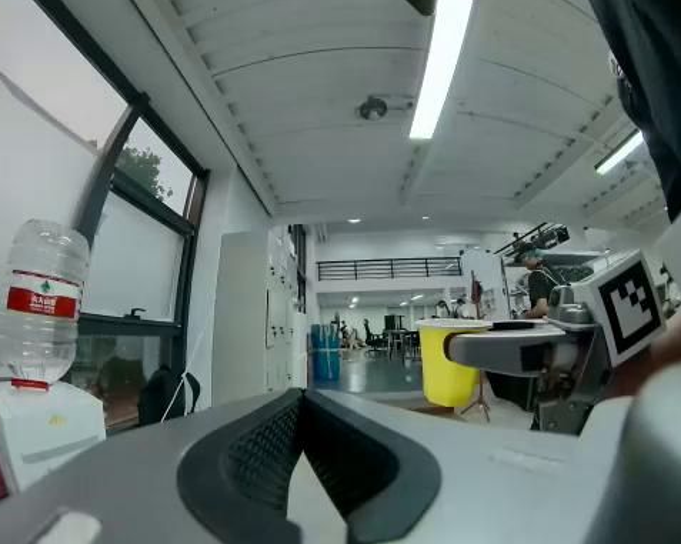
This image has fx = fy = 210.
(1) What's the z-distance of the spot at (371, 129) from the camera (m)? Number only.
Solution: 1.91
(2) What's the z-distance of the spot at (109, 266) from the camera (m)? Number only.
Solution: 0.79
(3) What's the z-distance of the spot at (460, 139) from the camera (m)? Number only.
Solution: 2.02
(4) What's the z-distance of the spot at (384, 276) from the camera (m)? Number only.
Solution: 4.09
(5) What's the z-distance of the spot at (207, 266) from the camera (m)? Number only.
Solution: 1.51
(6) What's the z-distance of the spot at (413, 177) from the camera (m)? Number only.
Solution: 2.54
